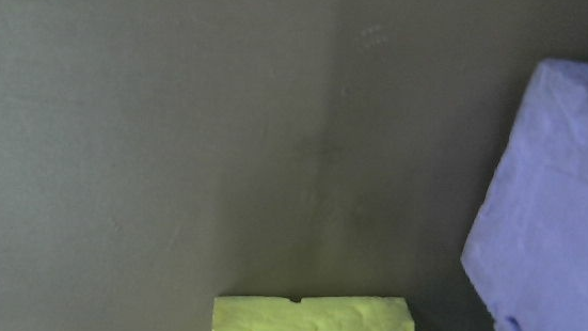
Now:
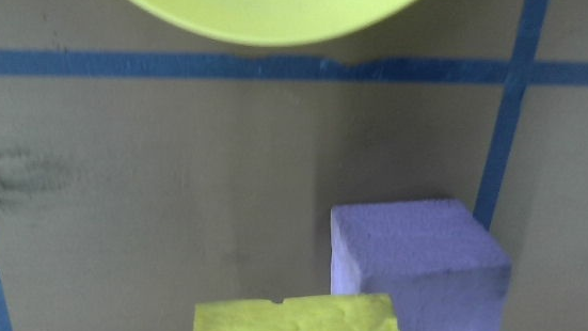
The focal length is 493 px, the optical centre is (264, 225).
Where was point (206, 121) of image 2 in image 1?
out of view
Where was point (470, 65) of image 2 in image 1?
out of view
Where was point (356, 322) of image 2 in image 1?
moved
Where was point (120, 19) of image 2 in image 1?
out of view
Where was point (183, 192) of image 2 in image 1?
out of view
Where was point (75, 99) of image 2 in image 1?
out of view
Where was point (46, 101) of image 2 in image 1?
out of view
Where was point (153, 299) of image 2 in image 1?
[160, 207]
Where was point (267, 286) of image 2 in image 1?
[356, 206]
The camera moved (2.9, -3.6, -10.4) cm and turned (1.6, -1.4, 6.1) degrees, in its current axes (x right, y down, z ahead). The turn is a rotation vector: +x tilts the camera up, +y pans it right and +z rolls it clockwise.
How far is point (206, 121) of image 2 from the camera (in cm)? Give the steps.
Same point in image 1: out of view, so can't triangulate
Estimated depth ≈ 21.1 cm
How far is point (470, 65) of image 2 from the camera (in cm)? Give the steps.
Same point in image 1: out of view, so can't triangulate
Estimated depth ≈ 20.6 cm
